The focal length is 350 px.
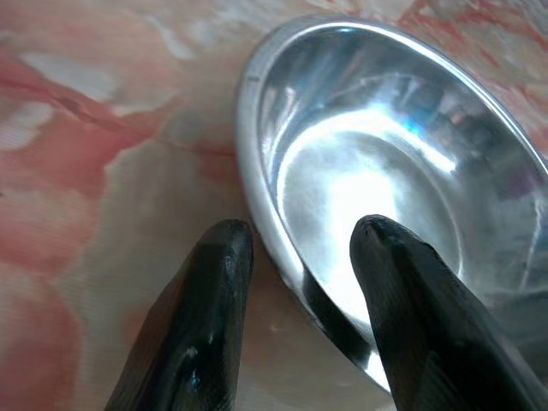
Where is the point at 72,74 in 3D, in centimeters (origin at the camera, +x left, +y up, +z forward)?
(8.5, 5.5, 14.3)

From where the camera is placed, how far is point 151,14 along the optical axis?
0.584 ft

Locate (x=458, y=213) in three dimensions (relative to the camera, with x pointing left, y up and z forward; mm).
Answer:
(-101, -3, 196)

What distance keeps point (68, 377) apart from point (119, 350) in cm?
1.4

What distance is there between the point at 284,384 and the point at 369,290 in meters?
0.050

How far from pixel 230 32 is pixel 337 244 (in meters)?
0.133

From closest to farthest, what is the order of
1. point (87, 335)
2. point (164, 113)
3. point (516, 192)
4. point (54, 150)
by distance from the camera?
1. point (87, 335)
2. point (54, 150)
3. point (164, 113)
4. point (516, 192)

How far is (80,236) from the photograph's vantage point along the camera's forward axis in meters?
0.116

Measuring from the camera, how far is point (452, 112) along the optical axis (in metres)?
0.193

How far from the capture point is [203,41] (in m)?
0.184

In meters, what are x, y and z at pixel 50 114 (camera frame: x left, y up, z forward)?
(0.086, 0.036, 0.131)

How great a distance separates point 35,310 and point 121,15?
0.141m

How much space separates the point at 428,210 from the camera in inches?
7.49

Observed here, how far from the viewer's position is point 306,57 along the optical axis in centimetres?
15.4

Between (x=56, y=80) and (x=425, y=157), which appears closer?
(x=56, y=80)

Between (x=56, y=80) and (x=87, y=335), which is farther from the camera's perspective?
(x=56, y=80)

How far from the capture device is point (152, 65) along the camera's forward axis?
162 mm

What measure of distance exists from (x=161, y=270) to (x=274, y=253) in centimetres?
4.8

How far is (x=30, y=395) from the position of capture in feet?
0.304

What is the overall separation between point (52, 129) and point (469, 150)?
203 millimetres

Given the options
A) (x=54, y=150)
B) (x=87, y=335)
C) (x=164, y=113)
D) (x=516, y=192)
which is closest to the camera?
(x=87, y=335)

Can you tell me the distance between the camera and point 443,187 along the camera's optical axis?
0.198m
